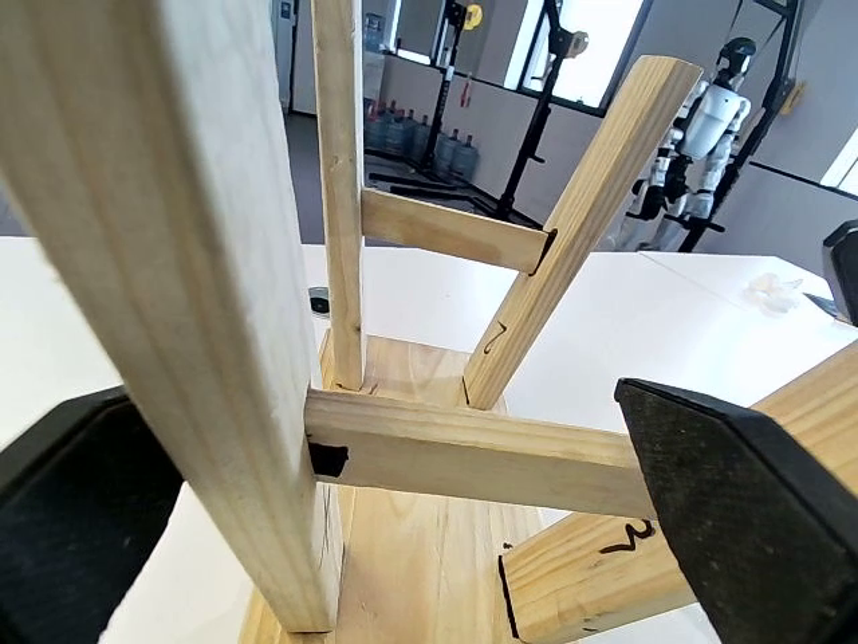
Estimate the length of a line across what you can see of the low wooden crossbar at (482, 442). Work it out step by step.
Physical size ~ 2.2 cm
Edges: (476, 500), (486, 410)
Size in pixels = sqrt((486 - 476)**2 + (500 - 410)**2) = 91 px
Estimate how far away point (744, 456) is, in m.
0.061
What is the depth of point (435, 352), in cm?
35.4
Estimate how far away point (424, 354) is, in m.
0.346
